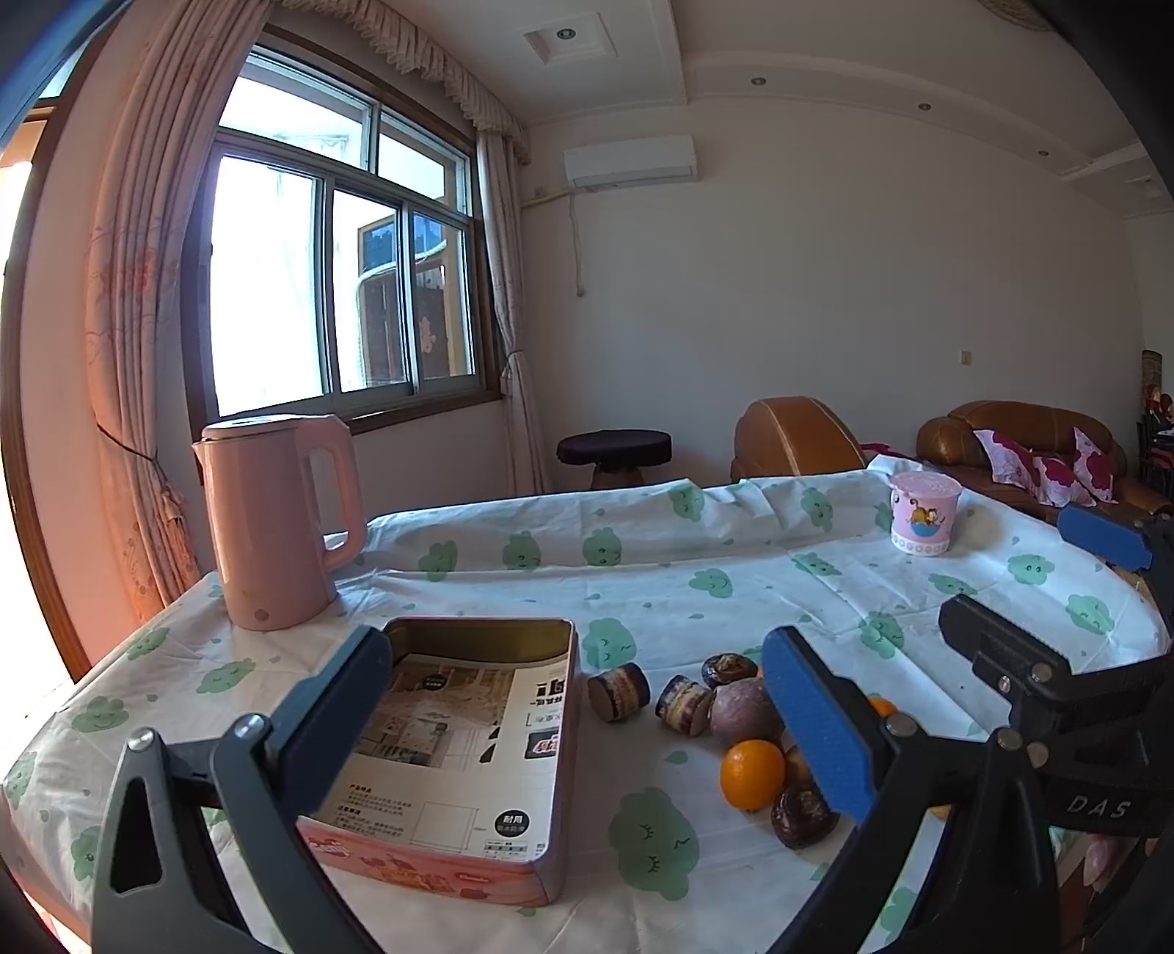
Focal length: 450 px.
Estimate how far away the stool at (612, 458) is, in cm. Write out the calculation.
True span ≈ 53.8 cm
Endpoints: (563, 462), (671, 455)
Apparent span = √((671 − 563)² + (462 − 455)²) = 108 px
Depth = focal length × true span ÷ apparent span = 450 × 53.8 ÷ 108 = 224.2 cm
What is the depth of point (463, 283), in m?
2.18
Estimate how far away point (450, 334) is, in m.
2.20
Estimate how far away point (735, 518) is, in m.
0.51
